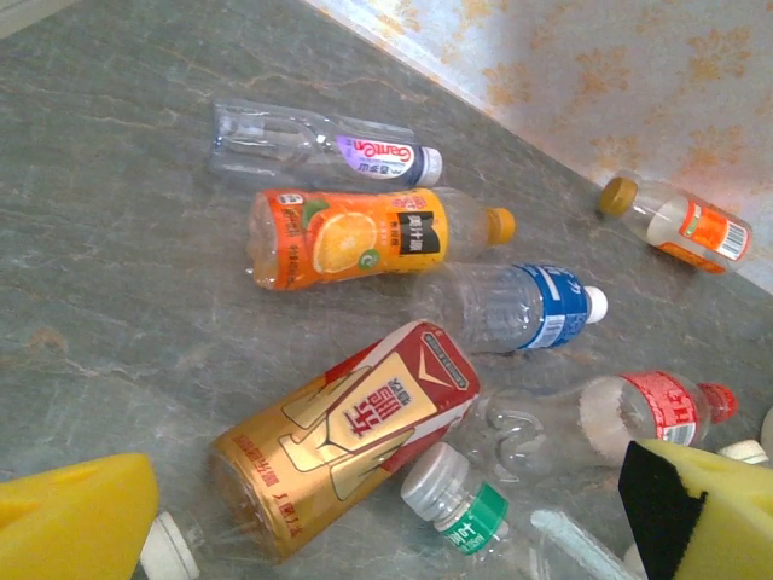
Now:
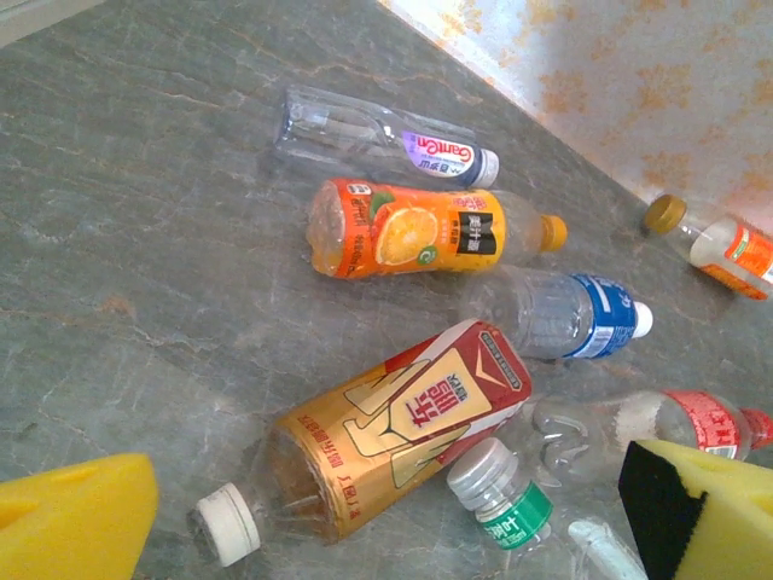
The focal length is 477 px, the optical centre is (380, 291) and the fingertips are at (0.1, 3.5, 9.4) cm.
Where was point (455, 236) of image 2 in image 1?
[396, 237]
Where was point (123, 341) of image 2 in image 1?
[55, 375]
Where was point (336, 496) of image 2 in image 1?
[272, 515]
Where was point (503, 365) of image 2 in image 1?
[447, 365]
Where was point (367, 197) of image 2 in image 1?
[299, 206]
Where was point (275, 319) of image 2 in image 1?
[218, 338]
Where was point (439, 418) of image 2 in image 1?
[380, 425]
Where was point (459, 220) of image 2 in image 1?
[398, 221]
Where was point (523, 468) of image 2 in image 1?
[475, 469]
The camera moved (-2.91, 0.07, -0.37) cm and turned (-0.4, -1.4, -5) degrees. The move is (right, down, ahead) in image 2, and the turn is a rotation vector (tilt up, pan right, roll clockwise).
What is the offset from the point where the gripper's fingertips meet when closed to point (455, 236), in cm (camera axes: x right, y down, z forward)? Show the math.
In image 1: (396, 237)
Lens distortion: small
With the camera's turn undone = (396, 237) rotated by (0.4, 1.4, 5) degrees = (412, 236)
Disparity in x = 412 - 455 = -43 px
Pixels from centre = 412 - 380 = 32 px
Depth = (focal length * move right - pixels from centre * move ahead) / disparity = (477 * (-2.91) - 32 * (-0.37)) / (-43) = (-1388.07 - (-11.84)) / (-43) = -1376.23 / (-43) = 32.0 cm
Right of the camera = (x - centre x) * depth / focal length = (455 - 380) * 32.0 / 477 = 5.0 cm
Down from the camera = (y - centre y) * depth / focal length = (236 - 291) * 32.0 / 477 = -3.7 cm
Offset = (right, down, depth) - fingertips = (5.0, -3.7, 32.0) - (0.1, 3.5, 9.4) = (4.9, -7.2, 22.6) cm
Between the fingers? no
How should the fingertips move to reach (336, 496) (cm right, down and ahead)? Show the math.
In image 1: (272, 515)
Lens distortion: small
With the camera's turn undone = (272, 515) rotated by (0.4, 1.4, 5) degrees = (266, 500)
Disparity in x = 266 - 336 = -70 px
Pixels from centre = 266 - 380 = -114 px
Depth = (focal length * move right - pixels from centre * move ahead) / disparity = (477 * (-2.91) - (-114) * (-0.37)) / (-70) = (-1388.07 - 42.18) / (-70) = -1430.25 / (-70) = 20.4 cm
Right of the camera = (x - centre x) * depth / focal length = (336 - 380) * 20.4 / 477 = -1.9 cm
Down from the camera = (y - centre y) * depth / focal length = (496 - 291) * 20.4 / 477 = 8.8 cm
Offset = (right, down, depth) - fingertips = (-1.9, 8.8, 20.4) - (0.1, 3.5, 9.4) = (-2.0, 5.3, 11.0) cm
Between the fingers? no
